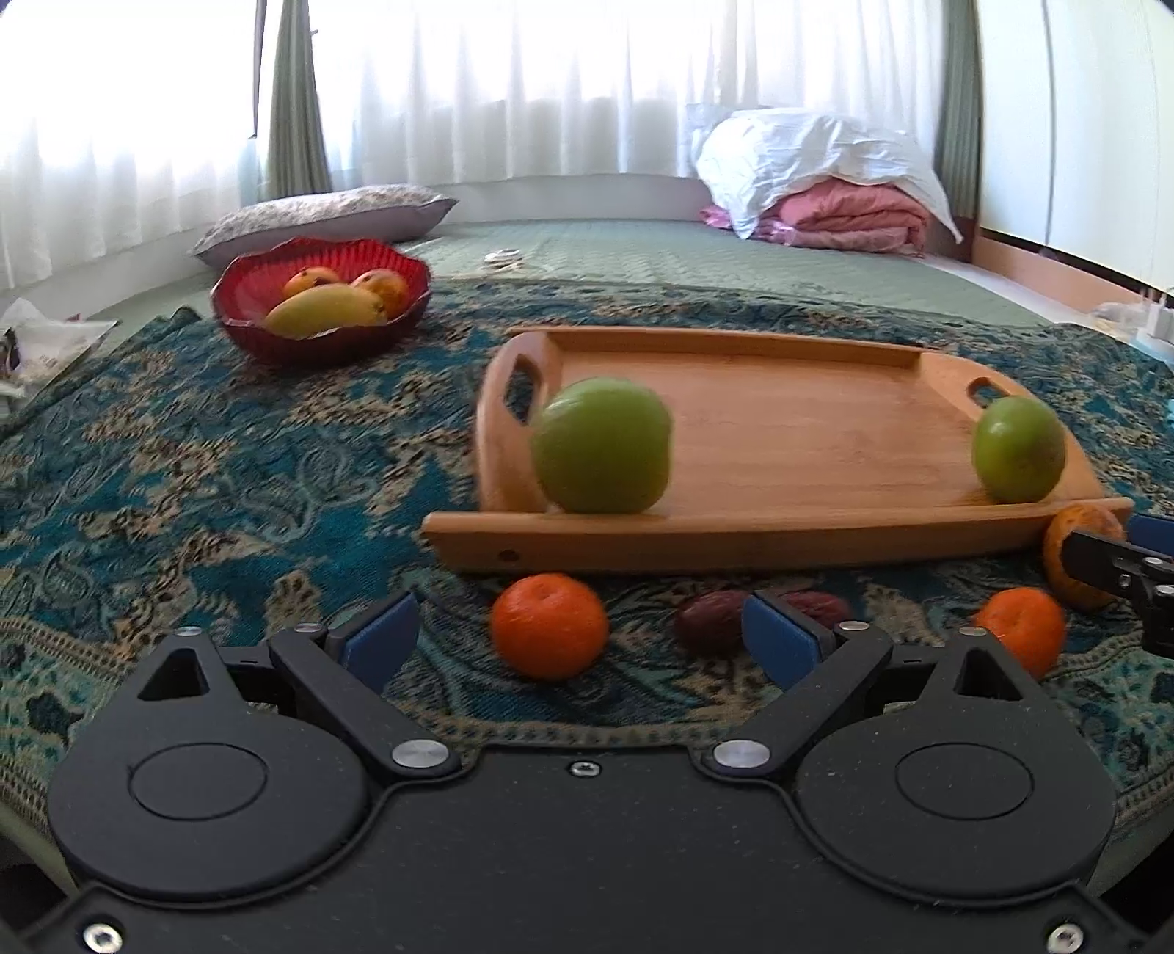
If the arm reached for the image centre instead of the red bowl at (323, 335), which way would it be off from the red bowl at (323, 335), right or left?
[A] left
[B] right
[B] right

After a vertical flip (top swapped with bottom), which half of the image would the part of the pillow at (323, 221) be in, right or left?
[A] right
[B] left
[B] left

